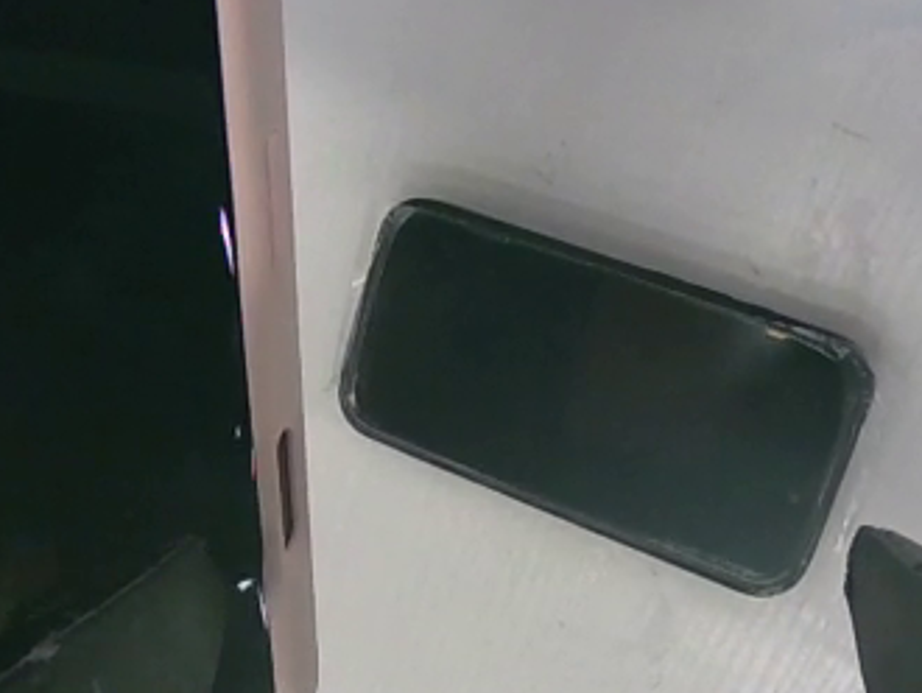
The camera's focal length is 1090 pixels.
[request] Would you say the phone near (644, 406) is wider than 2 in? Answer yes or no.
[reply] yes
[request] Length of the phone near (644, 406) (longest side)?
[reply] roughly 5.9 in
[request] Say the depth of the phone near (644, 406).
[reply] roughly 12.0 in
